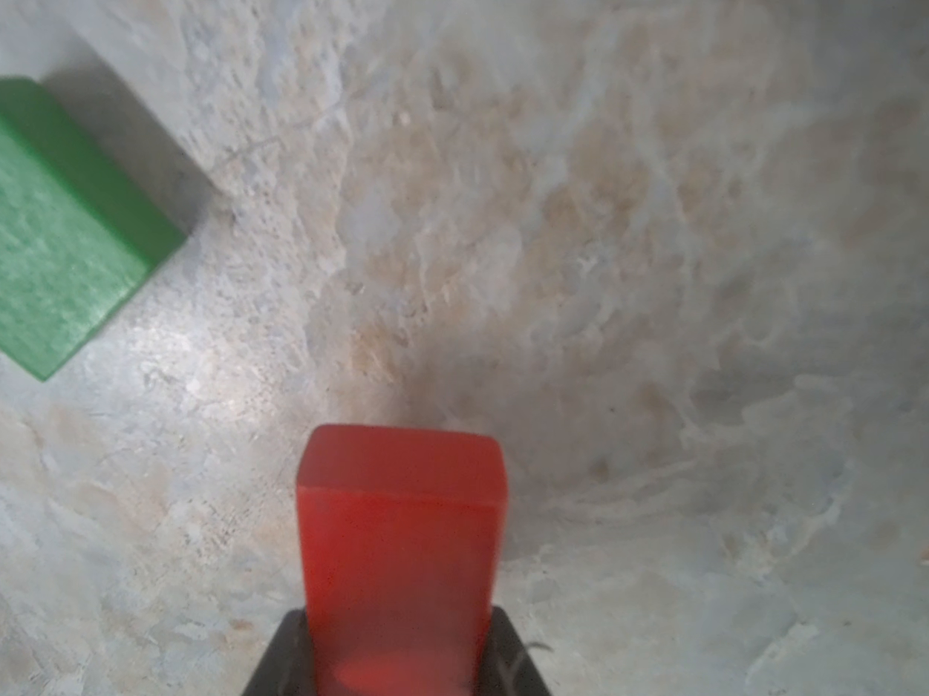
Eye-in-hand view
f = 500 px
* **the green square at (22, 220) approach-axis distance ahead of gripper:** 0.9 centimetres
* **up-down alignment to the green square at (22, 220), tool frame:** 7.0 centimetres up
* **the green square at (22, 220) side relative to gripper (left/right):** left
